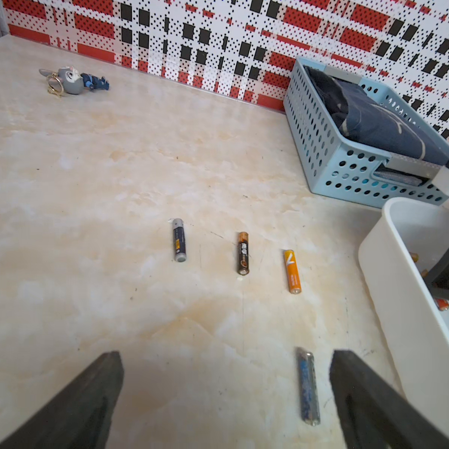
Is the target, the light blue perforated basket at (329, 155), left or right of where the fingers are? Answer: right
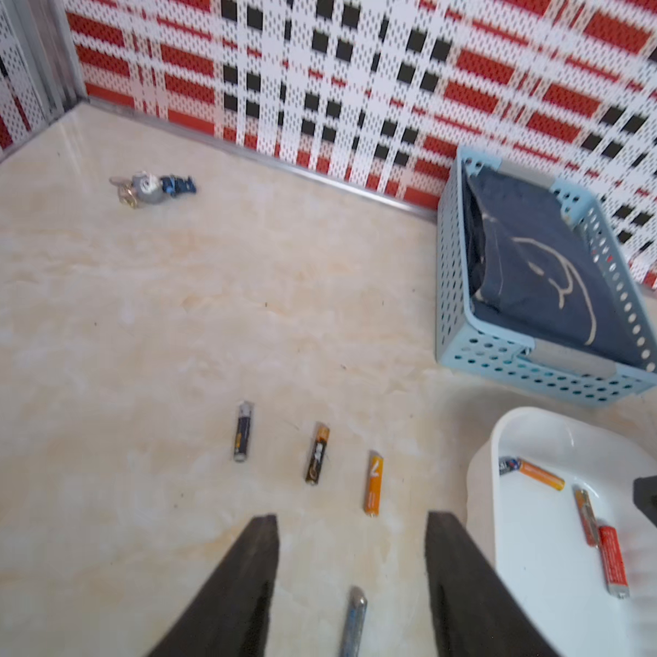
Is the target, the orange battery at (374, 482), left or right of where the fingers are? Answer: right
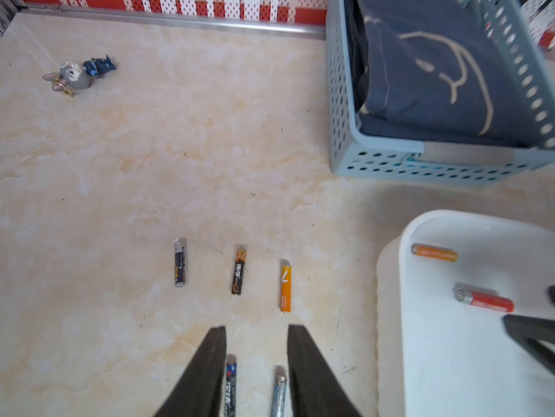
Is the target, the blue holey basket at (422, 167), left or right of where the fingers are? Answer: right
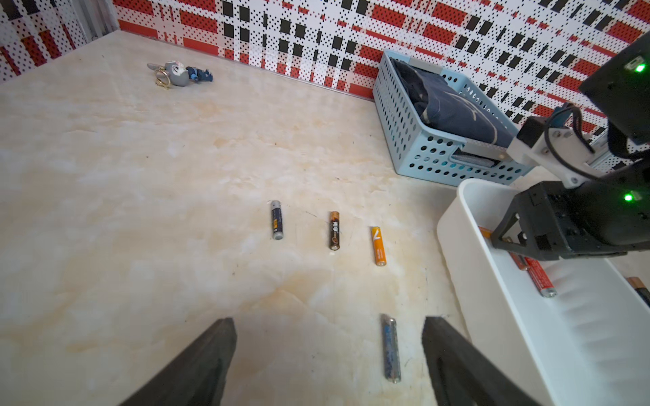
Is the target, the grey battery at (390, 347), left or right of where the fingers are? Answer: right
